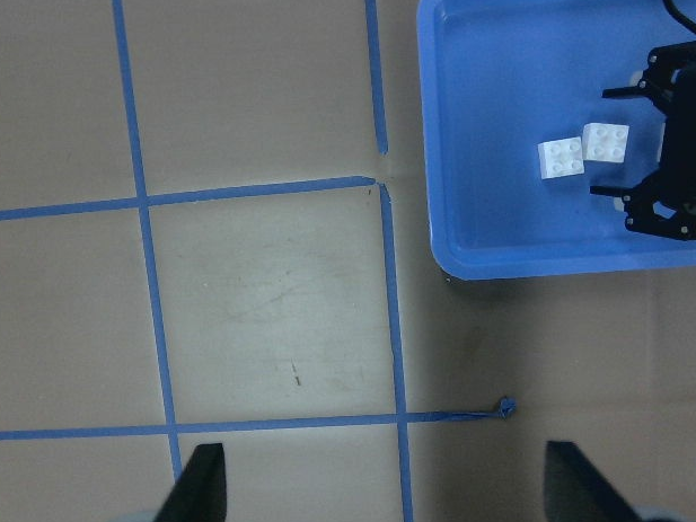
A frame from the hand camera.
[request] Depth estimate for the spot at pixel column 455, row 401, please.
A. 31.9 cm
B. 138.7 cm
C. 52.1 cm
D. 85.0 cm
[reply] C
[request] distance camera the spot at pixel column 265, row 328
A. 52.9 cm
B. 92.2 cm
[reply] A
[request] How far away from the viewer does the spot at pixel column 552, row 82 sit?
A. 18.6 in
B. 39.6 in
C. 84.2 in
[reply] A
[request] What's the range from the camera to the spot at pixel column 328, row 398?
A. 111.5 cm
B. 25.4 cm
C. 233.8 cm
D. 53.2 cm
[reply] D
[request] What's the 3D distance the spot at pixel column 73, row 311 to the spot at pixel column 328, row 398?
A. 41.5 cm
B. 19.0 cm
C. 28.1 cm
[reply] C
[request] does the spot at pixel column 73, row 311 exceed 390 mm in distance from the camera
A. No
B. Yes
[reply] B
